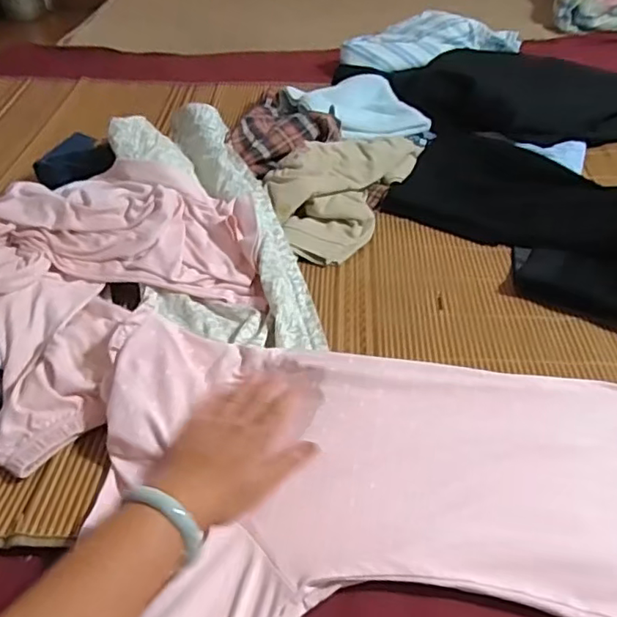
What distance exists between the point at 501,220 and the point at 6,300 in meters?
0.637

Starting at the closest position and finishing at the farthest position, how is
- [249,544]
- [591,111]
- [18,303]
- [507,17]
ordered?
1. [249,544]
2. [18,303]
3. [591,111]
4. [507,17]

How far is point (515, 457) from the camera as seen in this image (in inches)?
20.11

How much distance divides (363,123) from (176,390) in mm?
587

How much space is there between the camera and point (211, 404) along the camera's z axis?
0.553 meters

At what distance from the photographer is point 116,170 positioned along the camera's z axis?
2.468 feet

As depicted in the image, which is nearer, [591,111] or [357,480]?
[357,480]

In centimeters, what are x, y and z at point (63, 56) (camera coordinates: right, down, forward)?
(-52.8, -54.4, 123.1)

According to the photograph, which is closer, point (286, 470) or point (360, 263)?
point (286, 470)

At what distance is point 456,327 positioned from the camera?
2.167 ft

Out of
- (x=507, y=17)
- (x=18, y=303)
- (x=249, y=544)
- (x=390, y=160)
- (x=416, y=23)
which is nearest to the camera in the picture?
(x=249, y=544)

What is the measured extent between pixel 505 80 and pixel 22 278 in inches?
30.49

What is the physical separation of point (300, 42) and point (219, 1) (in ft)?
1.197

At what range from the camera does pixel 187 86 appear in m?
1.175

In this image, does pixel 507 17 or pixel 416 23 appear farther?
pixel 507 17

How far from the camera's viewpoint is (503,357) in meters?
0.636

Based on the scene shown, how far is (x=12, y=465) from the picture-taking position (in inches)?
20.17

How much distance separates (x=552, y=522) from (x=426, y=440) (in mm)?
122

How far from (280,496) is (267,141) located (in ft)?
1.830

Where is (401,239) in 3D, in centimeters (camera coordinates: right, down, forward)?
(13.0, -9.6, 80.0)

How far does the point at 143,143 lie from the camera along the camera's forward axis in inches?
30.11

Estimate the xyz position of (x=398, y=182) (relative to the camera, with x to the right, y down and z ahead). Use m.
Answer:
(0.136, -0.190, 0.860)

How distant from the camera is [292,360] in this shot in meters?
0.593
